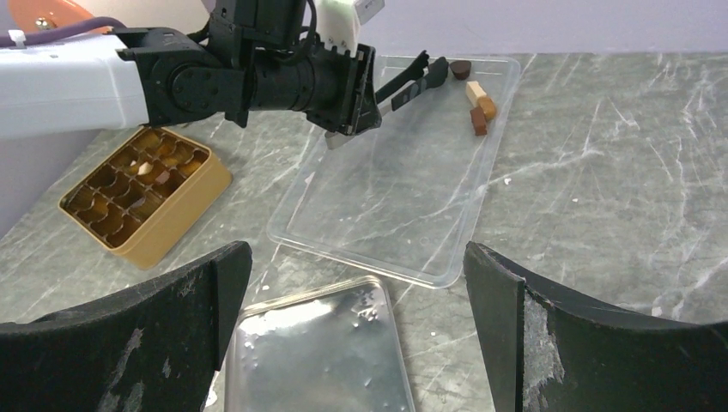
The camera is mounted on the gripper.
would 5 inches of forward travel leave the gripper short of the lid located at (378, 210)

yes

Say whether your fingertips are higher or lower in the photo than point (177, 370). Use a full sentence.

The fingertips are higher in the photo.

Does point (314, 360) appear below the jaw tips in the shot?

Yes.

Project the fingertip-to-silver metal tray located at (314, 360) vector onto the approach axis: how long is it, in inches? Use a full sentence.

For the fingertips to be even with the silver metal tray located at (314, 360), the arm must advance 1.6 inches.

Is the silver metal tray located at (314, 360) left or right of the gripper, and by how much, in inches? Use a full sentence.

The lateral offset of the silver metal tray located at (314, 360) from the gripper fingertips is 2.0 inches to the left.

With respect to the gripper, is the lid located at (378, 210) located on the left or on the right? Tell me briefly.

The lid located at (378, 210) lies to the gripper's right.

